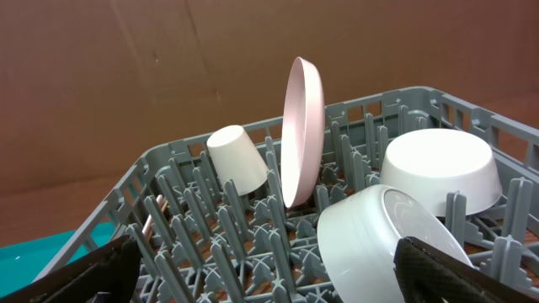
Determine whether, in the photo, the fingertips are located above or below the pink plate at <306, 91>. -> below
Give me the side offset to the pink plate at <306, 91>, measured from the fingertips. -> 1.4 in to the right
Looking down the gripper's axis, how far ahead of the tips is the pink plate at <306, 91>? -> 7.7 in
